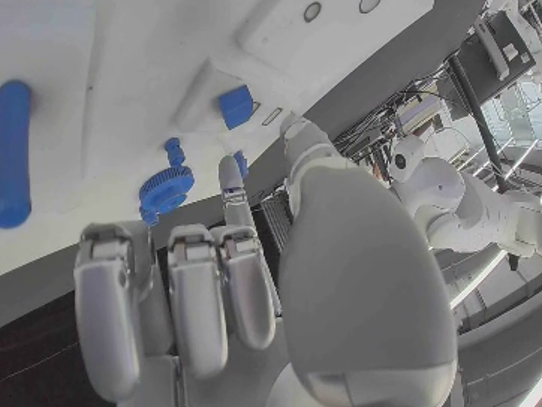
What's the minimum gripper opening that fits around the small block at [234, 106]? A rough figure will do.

around 23 millimeters

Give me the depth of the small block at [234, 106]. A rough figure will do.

around 127 millimeters

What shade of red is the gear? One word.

Blue

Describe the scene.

A robotic hand with pale grey fingers reaches toward a light surface holding several plastic parts, including a toothed wheel and a block. Another white robot part, cables and equipment are visible in the background on the right.

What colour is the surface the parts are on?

The surface is white.

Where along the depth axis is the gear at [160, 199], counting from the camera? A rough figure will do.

around 181 millimeters

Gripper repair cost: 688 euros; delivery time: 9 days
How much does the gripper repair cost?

The gripper repair costs 688 euros.

